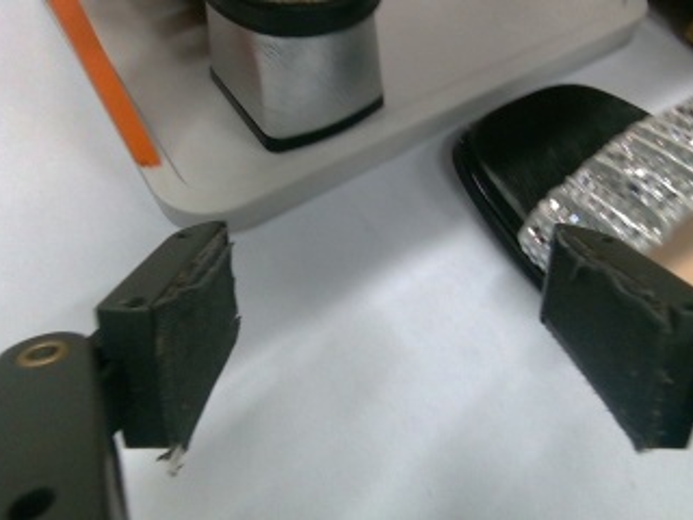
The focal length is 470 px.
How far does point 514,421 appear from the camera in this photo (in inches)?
5.16

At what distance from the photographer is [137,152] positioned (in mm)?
153

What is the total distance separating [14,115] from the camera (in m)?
0.182

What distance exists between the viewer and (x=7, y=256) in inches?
5.97

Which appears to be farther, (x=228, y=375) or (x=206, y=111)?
(x=206, y=111)

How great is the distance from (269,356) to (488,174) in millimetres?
90

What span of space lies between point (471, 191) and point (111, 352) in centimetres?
12.2

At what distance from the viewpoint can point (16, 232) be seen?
0.156 metres

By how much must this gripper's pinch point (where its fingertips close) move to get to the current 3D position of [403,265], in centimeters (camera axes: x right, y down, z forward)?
(0.6, 0.0, 4.3)

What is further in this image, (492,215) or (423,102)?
(423,102)

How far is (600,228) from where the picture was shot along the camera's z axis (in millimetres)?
127

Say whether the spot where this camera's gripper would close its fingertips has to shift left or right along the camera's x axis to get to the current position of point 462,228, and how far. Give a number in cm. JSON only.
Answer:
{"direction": "right", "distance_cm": 2.7}

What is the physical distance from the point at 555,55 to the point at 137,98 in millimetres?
169

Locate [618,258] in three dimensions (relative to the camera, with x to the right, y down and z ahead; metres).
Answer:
(0.049, 0.000, 0.083)

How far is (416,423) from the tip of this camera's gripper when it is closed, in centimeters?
4.8

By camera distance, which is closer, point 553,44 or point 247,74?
point 247,74

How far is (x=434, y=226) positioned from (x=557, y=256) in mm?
70

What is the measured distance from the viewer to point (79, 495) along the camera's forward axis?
4.8 centimetres

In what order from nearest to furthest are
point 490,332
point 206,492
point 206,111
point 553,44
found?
1. point 206,492
2. point 490,332
3. point 206,111
4. point 553,44

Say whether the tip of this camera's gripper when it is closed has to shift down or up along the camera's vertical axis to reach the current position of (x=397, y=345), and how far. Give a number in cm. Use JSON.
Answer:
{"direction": "down", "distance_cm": 2.4}

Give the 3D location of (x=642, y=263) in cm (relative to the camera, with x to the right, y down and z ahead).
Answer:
(5.3, 0.1, 8.2)

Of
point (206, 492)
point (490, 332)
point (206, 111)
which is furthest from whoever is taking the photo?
point (206, 111)

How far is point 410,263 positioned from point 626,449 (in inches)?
3.23

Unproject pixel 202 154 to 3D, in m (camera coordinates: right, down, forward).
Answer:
(-0.049, -0.036, 0.163)

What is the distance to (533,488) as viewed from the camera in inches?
4.84

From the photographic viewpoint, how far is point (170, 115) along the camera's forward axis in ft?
0.566

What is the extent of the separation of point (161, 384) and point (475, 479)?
90 mm
